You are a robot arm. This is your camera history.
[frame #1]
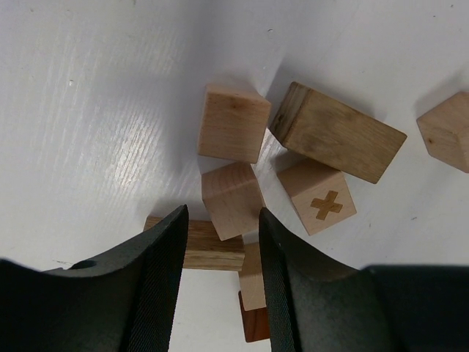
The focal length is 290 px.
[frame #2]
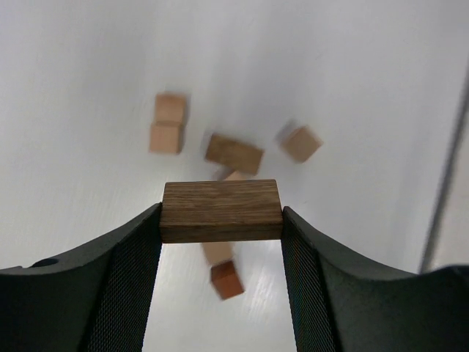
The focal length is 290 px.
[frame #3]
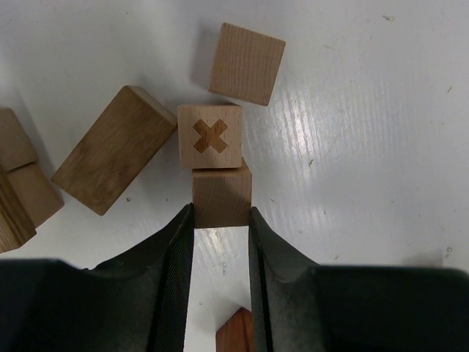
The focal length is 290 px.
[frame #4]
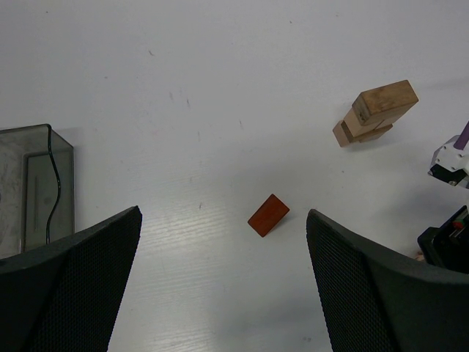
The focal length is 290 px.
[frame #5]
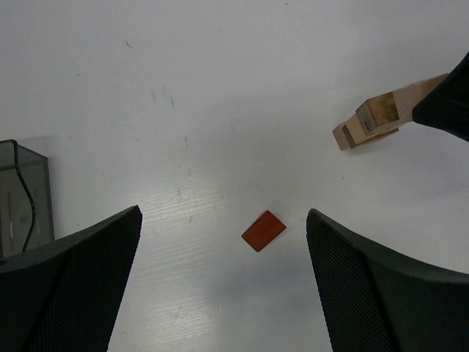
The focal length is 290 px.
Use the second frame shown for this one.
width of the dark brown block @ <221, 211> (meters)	0.032
